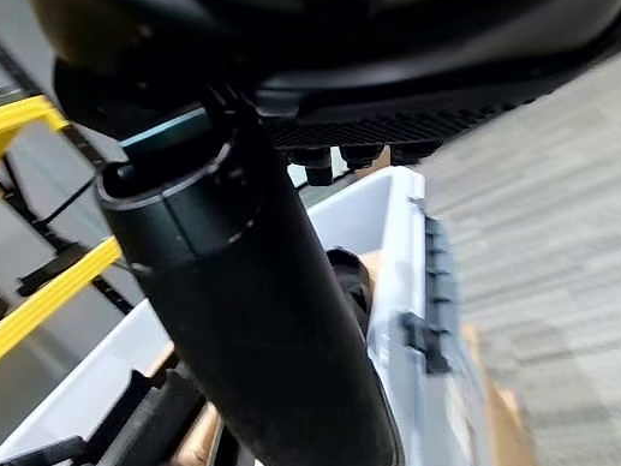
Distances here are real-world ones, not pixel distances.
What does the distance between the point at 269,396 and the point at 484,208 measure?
120.2 centimetres

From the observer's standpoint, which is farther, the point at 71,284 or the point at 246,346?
the point at 71,284

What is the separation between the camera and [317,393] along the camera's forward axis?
0.074 meters

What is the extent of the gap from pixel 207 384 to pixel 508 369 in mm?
752

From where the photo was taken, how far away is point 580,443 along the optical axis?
1.659 ft

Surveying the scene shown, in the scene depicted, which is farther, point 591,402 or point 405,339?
point 591,402

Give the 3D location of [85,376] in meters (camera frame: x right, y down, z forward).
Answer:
(-0.337, 0.215, 0.550)

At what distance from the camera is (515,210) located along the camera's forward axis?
1.033 meters

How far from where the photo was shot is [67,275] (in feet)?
2.448

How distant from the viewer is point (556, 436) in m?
0.532

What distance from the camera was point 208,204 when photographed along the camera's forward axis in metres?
0.056

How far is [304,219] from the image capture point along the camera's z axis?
0.070 m

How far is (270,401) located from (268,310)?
0.82 inches

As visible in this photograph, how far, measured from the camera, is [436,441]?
19.2cm

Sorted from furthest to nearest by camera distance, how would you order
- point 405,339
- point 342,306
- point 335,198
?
point 335,198, point 405,339, point 342,306

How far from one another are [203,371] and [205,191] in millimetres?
36

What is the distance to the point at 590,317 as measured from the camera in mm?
655

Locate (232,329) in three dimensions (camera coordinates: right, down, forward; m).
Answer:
(-0.014, 0.017, 0.064)

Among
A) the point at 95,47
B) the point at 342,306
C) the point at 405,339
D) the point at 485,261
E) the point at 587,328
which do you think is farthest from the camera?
the point at 485,261

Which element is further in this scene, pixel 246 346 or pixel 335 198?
pixel 335 198

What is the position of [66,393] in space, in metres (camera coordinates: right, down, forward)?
(-0.349, 0.229, 0.525)
